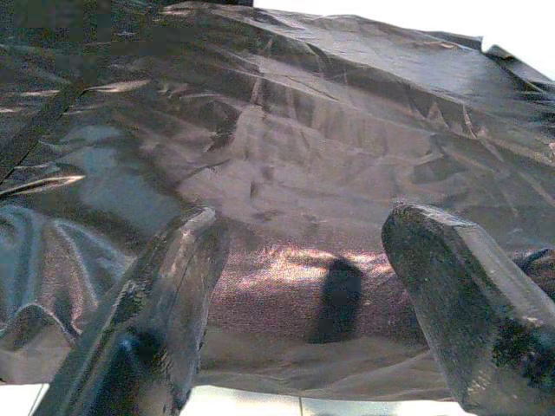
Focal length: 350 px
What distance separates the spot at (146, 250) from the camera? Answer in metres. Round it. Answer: 0.07 m
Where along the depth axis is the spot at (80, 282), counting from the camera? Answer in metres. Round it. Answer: 0.13 m
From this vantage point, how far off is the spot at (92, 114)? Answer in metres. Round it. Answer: 0.23 m
